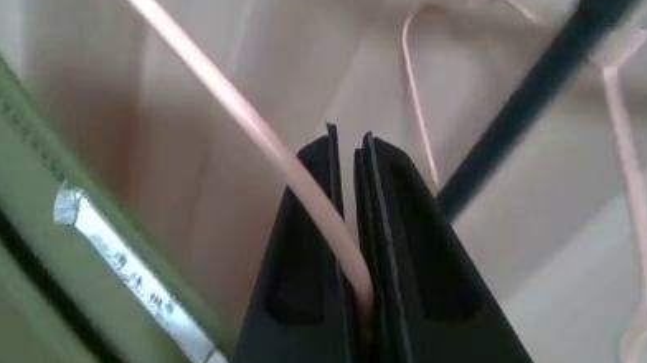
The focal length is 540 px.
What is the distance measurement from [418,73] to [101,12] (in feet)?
0.941

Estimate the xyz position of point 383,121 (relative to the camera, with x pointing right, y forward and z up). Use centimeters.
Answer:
(5.8, 50.8, 5.7)

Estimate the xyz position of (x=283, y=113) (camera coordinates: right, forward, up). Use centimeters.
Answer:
(-3.9, 51.7, 6.7)

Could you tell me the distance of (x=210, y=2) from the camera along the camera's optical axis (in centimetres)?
44.0

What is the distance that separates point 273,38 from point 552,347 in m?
0.595

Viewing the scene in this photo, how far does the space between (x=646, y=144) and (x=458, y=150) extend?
17.6 centimetres

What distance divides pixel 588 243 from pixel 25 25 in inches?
24.71

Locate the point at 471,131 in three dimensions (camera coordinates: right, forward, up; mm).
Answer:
(140, 508, 48)

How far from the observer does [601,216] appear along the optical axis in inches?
22.67

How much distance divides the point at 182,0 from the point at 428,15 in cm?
20.3

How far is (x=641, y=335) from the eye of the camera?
705 mm

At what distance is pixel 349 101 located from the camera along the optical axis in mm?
499

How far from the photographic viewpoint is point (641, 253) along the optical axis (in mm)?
603

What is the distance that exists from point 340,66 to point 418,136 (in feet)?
0.344

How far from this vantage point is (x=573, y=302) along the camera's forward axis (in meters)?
0.685

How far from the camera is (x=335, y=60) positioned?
0.469 metres

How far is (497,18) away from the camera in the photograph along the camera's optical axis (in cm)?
42.5

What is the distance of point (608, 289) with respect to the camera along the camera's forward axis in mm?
660
